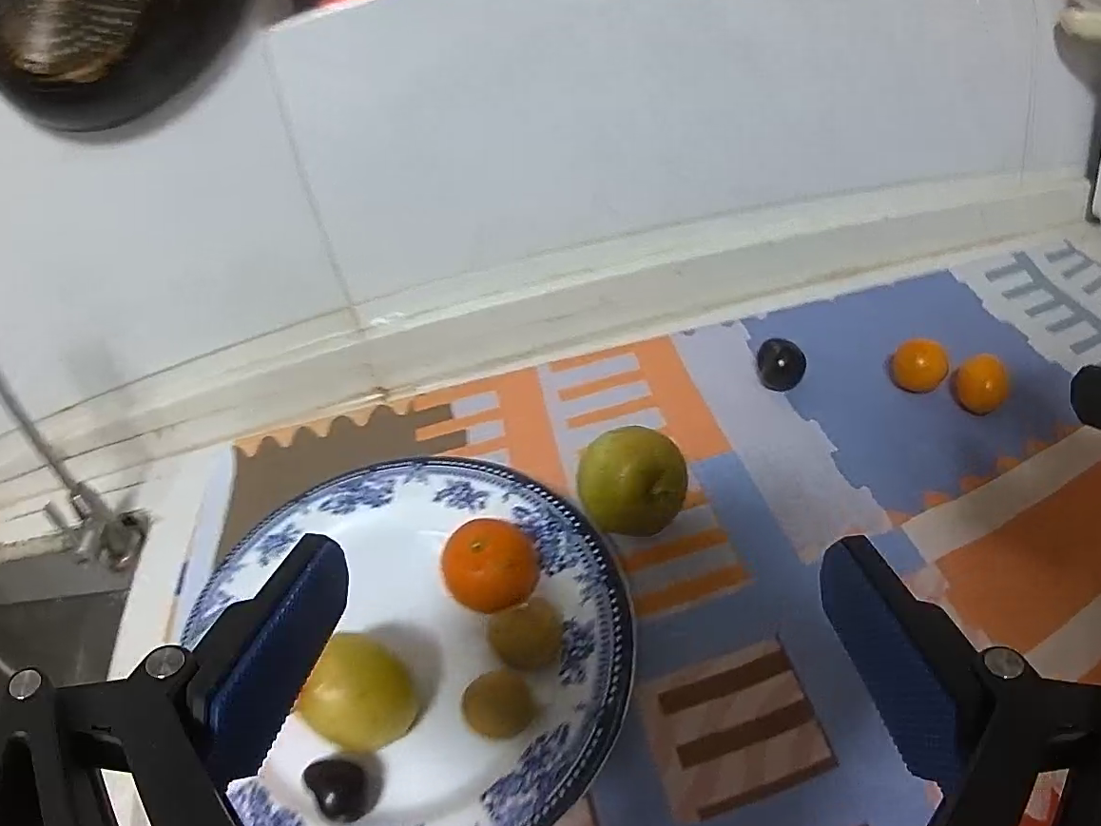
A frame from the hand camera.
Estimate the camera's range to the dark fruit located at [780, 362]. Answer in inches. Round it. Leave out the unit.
12
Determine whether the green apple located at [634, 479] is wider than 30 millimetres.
Yes
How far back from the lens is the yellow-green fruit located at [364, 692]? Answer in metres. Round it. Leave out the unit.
0.17
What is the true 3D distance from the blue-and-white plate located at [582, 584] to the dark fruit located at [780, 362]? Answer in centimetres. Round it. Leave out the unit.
16
